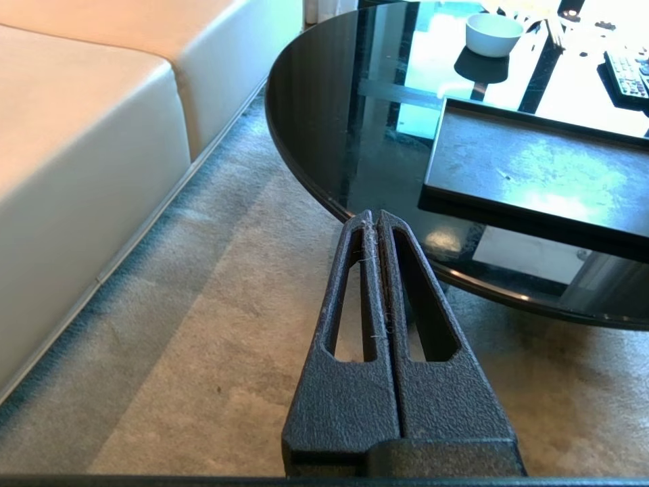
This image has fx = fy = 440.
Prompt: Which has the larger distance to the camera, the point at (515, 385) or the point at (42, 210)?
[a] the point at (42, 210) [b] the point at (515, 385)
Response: [b]

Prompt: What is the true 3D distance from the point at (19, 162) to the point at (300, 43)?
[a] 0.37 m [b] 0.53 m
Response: [b]

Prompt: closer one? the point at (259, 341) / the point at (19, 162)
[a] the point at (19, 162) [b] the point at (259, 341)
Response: [a]

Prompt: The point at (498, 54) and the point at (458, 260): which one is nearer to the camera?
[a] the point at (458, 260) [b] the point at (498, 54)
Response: [a]

